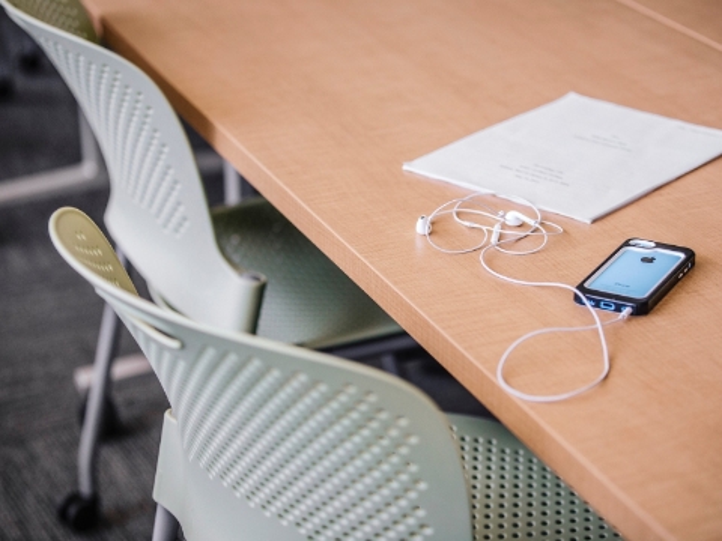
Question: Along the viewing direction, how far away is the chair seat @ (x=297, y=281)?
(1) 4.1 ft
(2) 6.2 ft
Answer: 2

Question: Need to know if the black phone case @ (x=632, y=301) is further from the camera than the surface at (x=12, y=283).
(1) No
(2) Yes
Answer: 1

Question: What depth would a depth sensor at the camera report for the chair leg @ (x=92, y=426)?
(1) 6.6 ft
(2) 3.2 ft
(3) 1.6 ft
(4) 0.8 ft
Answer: 1

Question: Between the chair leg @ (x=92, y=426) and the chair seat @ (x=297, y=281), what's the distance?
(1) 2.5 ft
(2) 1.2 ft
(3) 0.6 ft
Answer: 2

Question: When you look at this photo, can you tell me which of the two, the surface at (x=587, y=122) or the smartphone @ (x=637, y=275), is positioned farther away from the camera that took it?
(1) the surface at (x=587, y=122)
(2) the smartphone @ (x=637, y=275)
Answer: 1

